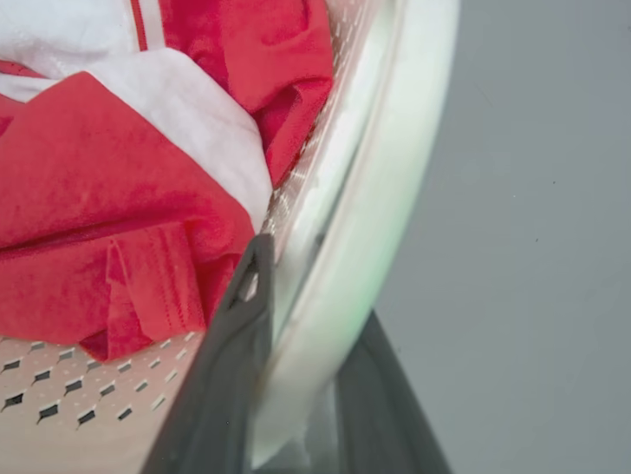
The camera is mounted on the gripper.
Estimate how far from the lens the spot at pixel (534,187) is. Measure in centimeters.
The distance between the lens and the spot at pixel (534,187) is 44.3 cm.
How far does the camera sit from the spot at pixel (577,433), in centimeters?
The estimated depth of the spot at pixel (577,433) from the camera is 43.8 cm.
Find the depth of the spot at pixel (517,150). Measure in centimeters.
From the viewpoint of this photo, the spot at pixel (517,150) is 44.4 cm away.
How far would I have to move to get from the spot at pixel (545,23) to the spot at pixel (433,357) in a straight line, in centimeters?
Between the spot at pixel (545,23) and the spot at pixel (433,357), the distance is 35.8 cm.
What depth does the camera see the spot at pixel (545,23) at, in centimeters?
The distance between the lens and the spot at pixel (545,23) is 44.4 cm.
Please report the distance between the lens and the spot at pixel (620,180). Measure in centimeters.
The estimated depth of the spot at pixel (620,180) from the camera is 44.9 cm.
